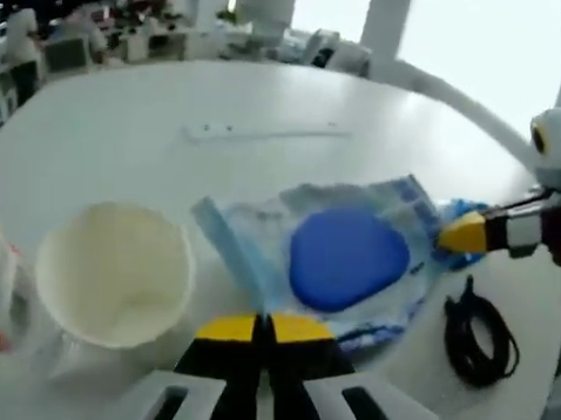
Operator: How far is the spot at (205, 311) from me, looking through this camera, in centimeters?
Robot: Depth: 15.3 centimetres.
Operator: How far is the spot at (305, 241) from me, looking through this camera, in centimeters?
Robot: Depth: 16.3 centimetres.
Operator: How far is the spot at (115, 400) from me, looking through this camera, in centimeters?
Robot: Depth: 8.9 centimetres.
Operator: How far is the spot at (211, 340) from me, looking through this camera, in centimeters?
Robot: Depth: 8.4 centimetres.
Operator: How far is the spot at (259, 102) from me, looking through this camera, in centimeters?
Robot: Depth: 45.9 centimetres.
